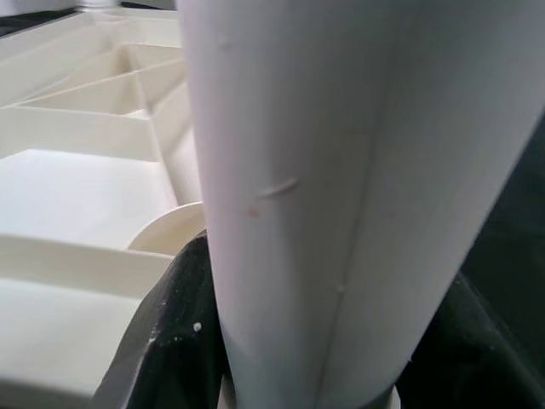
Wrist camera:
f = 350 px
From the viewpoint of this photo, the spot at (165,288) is 6cm away.
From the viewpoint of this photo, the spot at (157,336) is 5cm away.
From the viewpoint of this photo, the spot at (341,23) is 4cm away.
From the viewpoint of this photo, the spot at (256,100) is 4cm away.
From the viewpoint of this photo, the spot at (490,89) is 4cm away.
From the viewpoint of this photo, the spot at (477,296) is 6cm away.
